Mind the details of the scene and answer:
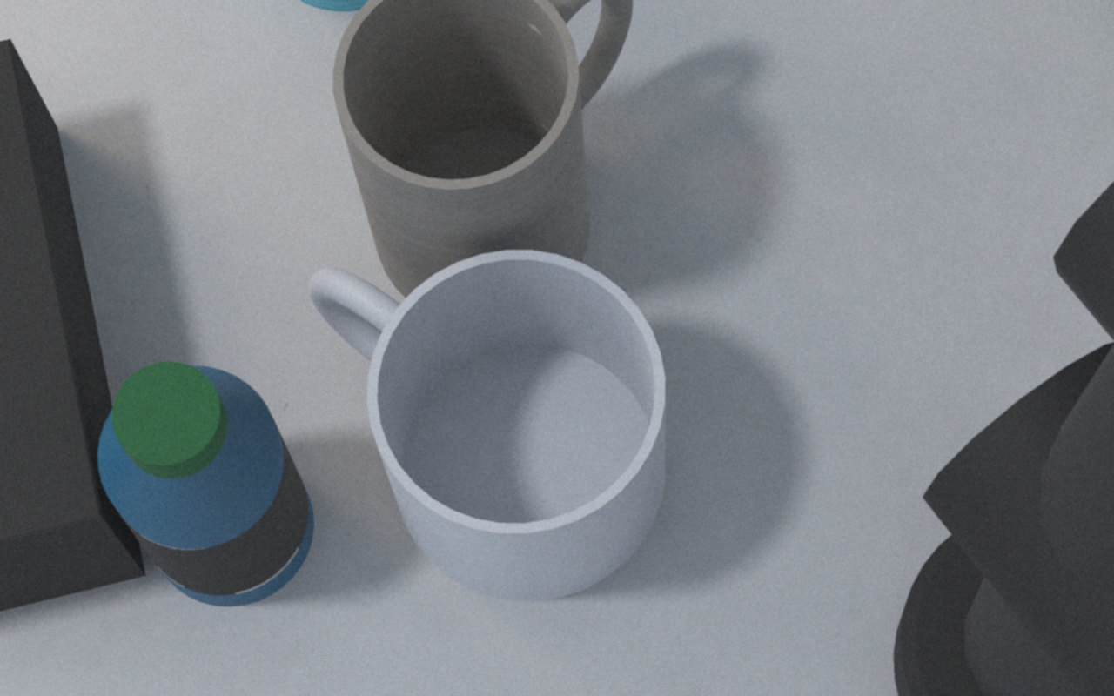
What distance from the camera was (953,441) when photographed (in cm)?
84.2

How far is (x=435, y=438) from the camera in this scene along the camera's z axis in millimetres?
845

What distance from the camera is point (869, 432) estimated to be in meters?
0.844

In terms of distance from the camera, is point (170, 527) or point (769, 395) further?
point (769, 395)

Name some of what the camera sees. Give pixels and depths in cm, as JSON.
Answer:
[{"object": "bottle", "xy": [206, 483], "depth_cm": 74.5}]

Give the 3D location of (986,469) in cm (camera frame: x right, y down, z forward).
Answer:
(10.5, 3.0, 65.1)

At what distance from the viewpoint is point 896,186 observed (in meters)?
0.872

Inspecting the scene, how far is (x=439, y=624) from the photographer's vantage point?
32.66 inches

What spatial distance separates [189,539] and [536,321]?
139mm

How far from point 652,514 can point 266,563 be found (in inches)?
4.71

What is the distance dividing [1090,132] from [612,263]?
163 mm

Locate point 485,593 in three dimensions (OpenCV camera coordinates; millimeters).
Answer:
(-22, 77, 832)

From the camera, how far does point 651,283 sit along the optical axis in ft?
2.835

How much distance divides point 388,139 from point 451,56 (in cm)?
3.9

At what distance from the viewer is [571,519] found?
75.6 cm

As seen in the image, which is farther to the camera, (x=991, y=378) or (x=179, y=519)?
(x=991, y=378)

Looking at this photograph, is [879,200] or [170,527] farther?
[879,200]

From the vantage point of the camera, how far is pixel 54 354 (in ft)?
2.592
